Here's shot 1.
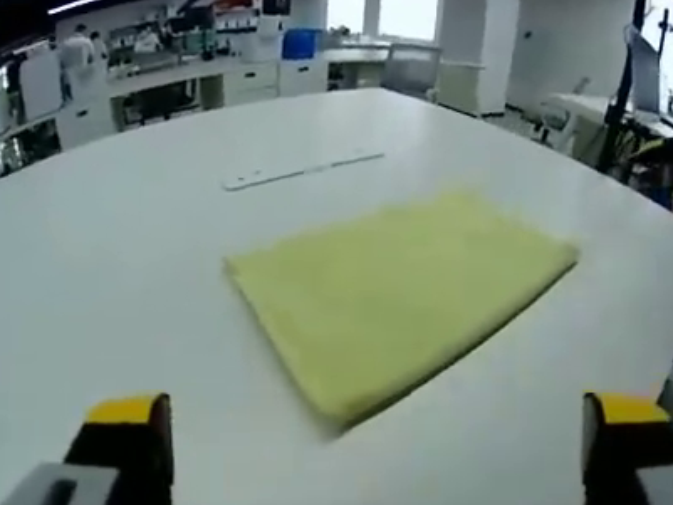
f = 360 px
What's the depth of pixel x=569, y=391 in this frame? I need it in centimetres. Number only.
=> 23.1
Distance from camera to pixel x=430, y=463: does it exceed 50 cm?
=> No.
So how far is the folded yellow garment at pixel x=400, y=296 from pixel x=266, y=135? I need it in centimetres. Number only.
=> 56.0
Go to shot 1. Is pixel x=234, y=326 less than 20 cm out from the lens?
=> No.
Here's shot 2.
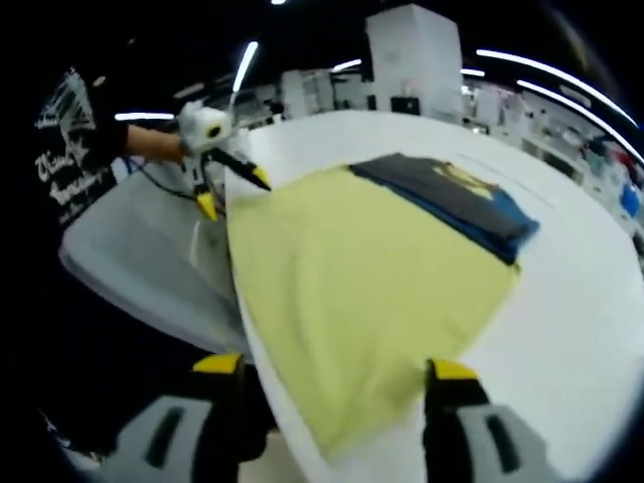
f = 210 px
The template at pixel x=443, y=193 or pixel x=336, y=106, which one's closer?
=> template at pixel x=443, y=193
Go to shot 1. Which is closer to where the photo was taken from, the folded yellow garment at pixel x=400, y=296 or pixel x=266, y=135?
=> folded yellow garment at pixel x=400, y=296
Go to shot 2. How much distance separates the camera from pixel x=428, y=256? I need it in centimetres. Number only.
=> 19.4
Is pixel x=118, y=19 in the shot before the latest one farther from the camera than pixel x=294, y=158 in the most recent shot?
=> Yes.
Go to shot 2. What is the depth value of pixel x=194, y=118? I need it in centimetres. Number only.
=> 20.4
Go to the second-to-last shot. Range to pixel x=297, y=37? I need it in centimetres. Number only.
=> 239.2
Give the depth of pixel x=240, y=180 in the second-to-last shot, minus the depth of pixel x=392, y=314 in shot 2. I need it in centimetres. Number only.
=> 40.0
